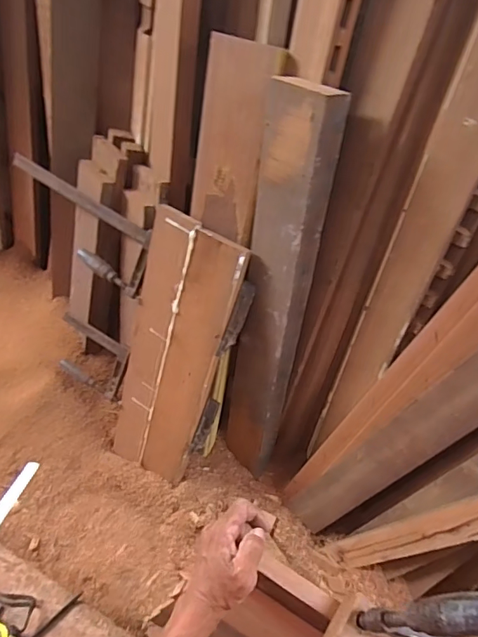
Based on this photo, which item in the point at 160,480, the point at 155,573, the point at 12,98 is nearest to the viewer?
the point at 155,573

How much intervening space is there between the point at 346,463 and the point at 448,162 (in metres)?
0.662

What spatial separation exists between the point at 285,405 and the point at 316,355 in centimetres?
17.6

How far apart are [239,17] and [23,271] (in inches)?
42.15

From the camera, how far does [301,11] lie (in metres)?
0.803

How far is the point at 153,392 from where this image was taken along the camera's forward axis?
3.866 feet

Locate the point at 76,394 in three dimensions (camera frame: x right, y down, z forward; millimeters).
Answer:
(-460, 220, 1349)

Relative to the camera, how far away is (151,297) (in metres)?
1.089

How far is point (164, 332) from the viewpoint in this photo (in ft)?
3.620

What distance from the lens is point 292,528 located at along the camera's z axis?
1153 mm

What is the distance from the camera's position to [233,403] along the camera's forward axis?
120.3 centimetres

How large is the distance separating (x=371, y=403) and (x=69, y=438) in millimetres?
830

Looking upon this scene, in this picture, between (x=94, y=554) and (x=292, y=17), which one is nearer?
(x=292, y=17)

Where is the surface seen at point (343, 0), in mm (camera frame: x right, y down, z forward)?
(156, -465, 724)

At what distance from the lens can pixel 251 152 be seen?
0.911m

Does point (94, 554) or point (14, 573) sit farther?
point (94, 554)

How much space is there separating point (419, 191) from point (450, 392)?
0.356 meters

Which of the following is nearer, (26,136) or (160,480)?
(160,480)

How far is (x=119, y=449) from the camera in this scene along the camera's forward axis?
50.46 inches

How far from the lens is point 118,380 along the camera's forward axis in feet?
4.106

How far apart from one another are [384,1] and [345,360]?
2.067 feet

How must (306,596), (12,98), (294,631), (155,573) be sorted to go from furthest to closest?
(12,98)
(155,573)
(294,631)
(306,596)

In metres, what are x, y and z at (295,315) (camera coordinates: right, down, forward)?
(0.121, -0.005, 0.985)
